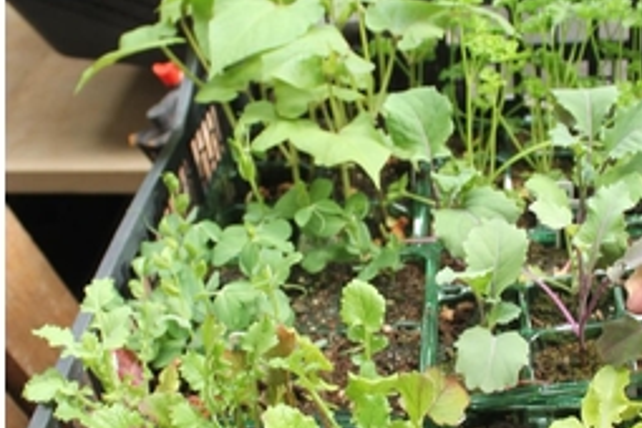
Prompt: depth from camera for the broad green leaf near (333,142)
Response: Roughly 87.0 cm

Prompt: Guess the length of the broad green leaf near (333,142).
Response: Roughly 8.0 cm

